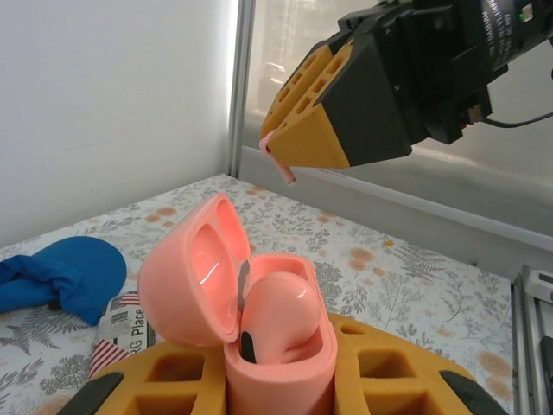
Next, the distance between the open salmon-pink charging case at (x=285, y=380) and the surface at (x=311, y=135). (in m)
roughly 0.125 m
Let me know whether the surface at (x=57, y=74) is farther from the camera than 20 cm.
yes
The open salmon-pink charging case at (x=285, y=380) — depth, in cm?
5.4 cm or so.
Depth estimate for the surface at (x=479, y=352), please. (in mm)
454 mm.
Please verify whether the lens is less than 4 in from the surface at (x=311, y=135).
no
